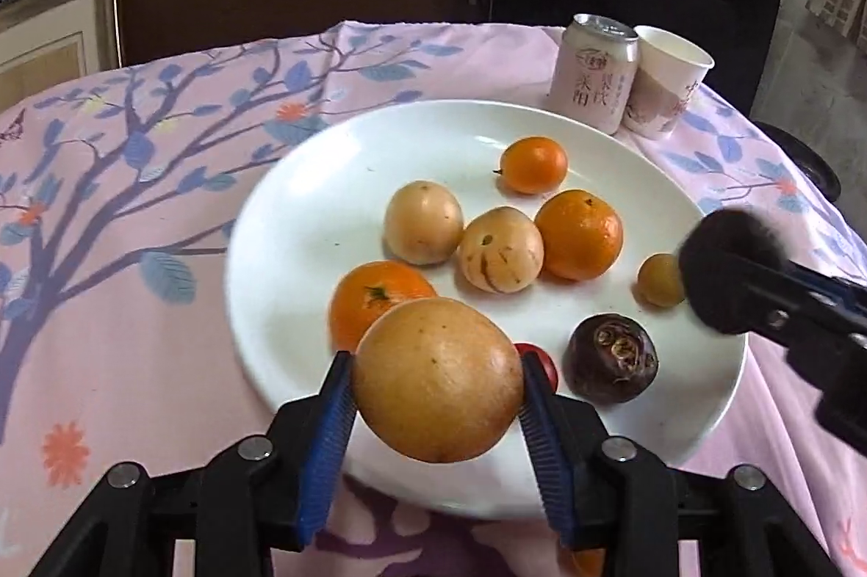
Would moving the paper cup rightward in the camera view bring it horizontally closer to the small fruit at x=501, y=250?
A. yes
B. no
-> B
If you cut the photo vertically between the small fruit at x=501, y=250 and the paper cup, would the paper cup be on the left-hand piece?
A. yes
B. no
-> B
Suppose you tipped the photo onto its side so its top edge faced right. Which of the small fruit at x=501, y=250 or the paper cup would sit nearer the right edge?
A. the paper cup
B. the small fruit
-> A
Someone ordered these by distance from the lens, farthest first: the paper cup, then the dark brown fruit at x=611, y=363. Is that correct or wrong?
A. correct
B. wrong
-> A
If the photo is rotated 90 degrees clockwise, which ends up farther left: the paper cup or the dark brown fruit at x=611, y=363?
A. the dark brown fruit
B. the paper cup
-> A
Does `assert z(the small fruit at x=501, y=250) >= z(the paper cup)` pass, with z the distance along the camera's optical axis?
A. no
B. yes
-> A
